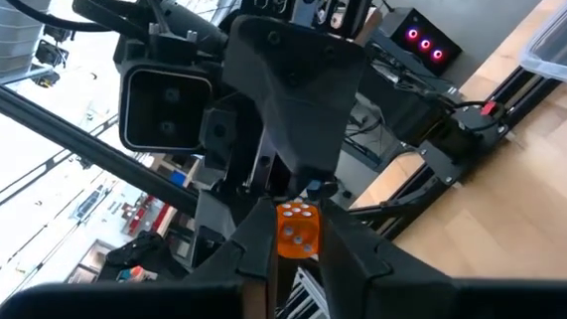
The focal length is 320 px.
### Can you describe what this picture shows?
A gripper's dark fingers hold a small orange die with pale dots, with black robotic equipment behind it and a bright, cluttered room in the background.

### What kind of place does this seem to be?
It looks like an indoor workshop or lab with a light wooden work surface.

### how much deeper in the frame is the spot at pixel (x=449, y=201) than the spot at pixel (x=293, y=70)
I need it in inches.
16.6

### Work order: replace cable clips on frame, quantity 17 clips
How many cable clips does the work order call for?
The work order calls for 17 clips.

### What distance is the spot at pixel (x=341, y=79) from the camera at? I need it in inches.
5.2

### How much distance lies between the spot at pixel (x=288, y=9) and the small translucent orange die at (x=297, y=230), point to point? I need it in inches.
4.4

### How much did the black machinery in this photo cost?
Can't tell from the photo.

